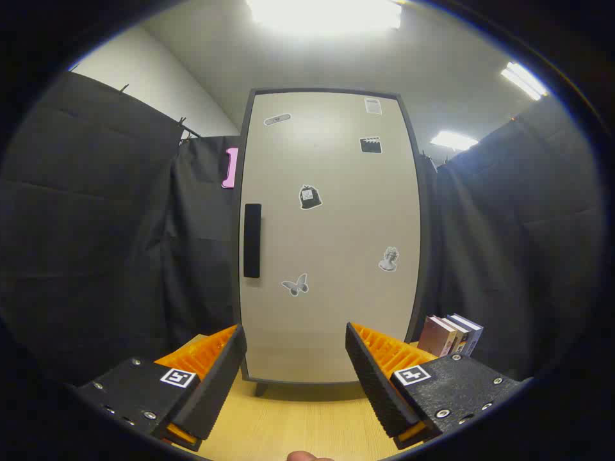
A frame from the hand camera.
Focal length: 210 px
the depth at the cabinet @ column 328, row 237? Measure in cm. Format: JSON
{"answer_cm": 37.2}
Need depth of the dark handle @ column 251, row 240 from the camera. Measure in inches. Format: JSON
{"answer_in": 13.8}
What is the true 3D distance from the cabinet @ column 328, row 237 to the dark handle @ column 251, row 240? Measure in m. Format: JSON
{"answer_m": 0.136}
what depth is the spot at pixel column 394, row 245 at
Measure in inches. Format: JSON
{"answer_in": 14.5}
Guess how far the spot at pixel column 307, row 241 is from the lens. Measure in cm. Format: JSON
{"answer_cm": 37.2}
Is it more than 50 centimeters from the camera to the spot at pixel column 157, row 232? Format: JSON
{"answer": true}
